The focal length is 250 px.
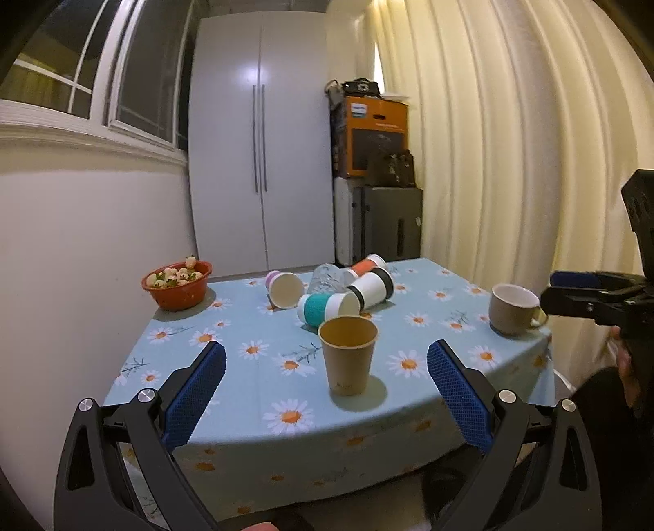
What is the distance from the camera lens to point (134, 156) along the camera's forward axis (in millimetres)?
737

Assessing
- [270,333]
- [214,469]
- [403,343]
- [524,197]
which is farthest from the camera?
[524,197]

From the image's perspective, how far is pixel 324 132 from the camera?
5.230 feet

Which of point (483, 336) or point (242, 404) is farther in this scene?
point (483, 336)

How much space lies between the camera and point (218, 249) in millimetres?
1682

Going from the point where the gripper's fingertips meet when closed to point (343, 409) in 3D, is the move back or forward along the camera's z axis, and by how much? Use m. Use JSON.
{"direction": "forward", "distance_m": 0.142}

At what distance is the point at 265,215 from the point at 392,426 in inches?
64.08

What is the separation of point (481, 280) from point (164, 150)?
1785 mm

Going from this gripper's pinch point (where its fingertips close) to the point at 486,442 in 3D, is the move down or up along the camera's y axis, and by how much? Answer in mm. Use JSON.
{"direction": "down", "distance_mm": 16}

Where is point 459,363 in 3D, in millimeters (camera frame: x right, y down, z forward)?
(52, 36, 86)

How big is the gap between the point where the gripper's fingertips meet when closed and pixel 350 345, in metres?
0.197

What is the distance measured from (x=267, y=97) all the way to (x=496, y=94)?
1.420 metres

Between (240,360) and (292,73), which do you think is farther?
(292,73)

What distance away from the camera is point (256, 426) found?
0.804 feet

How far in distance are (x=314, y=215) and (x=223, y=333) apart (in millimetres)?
1457

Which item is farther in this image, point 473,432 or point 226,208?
point 226,208

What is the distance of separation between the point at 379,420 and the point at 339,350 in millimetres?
107

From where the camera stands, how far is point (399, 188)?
1.335 metres

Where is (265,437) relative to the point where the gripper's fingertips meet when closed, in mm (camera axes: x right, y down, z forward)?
(-70, 148, 102)

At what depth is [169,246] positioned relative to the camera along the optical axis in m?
1.182

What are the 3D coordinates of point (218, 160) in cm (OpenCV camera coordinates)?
(-74.4, -76.6, 147.8)

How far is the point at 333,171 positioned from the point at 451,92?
3.344 ft

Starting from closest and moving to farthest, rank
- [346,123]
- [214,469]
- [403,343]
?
1. [214,469]
2. [403,343]
3. [346,123]

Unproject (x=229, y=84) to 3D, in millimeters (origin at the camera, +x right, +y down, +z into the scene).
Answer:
(-684, -1313, 1297)

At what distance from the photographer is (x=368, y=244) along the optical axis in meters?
1.462

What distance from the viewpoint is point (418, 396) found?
0.926 feet

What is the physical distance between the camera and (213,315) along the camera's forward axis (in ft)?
1.618
